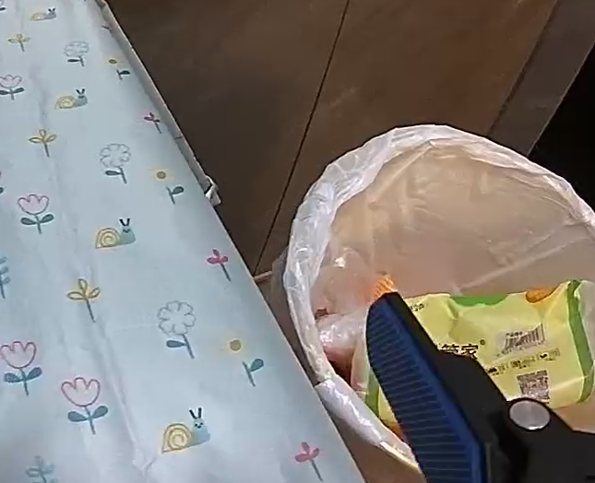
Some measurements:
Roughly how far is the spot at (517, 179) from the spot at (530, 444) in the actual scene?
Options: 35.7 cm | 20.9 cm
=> 35.7 cm
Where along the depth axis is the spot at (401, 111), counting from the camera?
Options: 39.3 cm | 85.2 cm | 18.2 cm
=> 85.2 cm
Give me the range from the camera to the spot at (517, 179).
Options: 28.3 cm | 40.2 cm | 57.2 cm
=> 40.2 cm
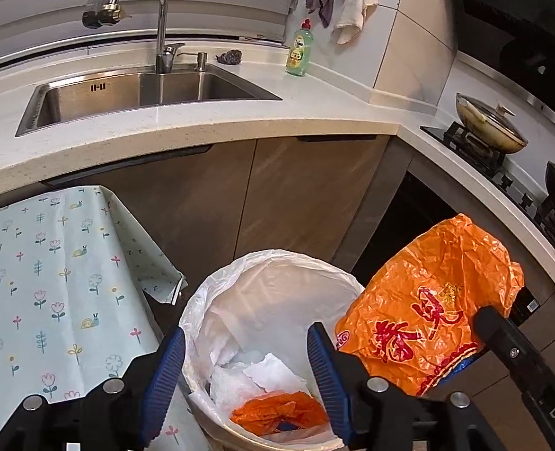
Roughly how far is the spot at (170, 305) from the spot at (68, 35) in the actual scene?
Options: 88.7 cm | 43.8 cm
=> 88.7 cm
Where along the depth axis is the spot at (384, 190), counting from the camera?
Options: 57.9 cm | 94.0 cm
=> 94.0 cm
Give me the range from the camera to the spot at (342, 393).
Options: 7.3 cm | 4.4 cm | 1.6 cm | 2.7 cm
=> 7.3 cm
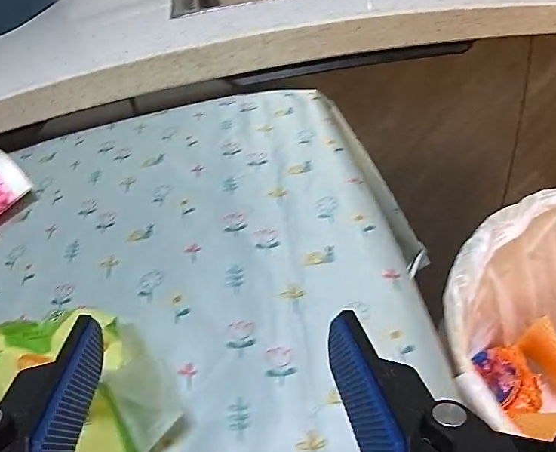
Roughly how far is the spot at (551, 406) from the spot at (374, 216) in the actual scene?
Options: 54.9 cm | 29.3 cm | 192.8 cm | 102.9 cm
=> 29.3 cm
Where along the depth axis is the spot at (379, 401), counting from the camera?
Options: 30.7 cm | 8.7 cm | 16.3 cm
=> 8.7 cm
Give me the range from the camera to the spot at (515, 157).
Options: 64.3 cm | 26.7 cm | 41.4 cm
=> 64.3 cm
